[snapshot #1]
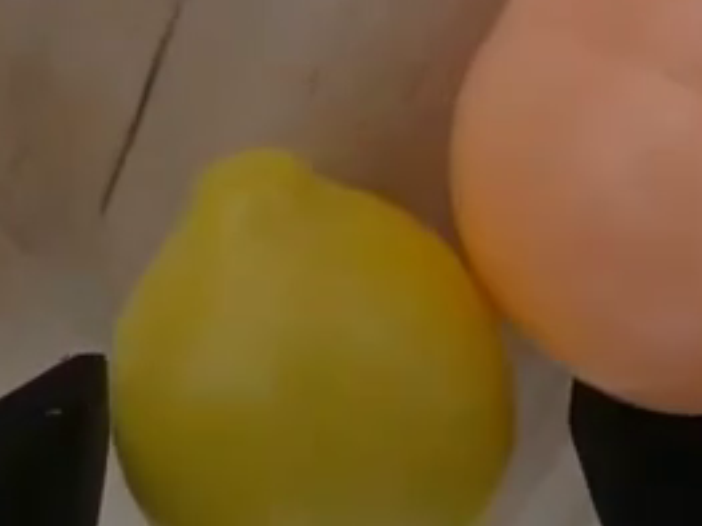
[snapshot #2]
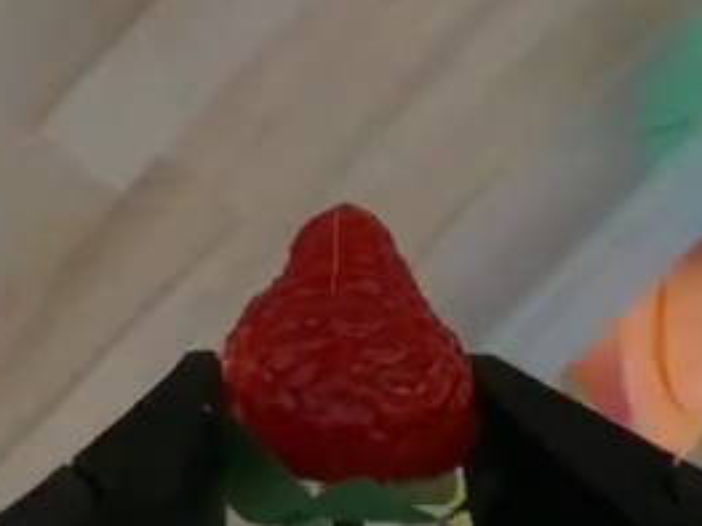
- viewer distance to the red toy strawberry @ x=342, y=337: 9.0 cm
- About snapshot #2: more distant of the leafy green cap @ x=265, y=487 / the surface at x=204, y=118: the surface at x=204, y=118
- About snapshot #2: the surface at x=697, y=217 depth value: 14.0 cm
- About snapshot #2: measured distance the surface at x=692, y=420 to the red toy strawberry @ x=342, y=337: 14.6 cm
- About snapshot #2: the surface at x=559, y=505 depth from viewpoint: 7.9 cm
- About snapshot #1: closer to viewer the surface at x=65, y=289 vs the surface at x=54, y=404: the surface at x=54, y=404
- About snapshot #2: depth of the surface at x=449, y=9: 18.4 cm
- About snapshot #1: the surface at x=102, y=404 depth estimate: 9.8 cm
